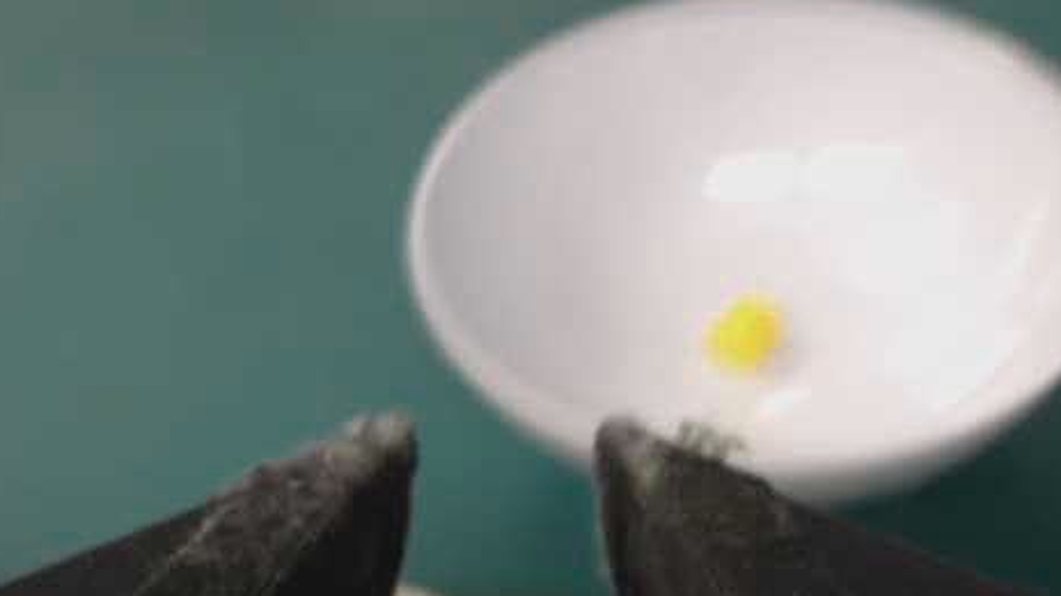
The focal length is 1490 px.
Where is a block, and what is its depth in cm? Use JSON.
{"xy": [743, 331], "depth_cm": 35.2}
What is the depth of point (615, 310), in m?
0.37
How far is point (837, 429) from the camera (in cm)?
34.6
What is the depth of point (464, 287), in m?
0.34
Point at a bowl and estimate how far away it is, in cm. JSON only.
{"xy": [560, 225], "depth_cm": 37.3}
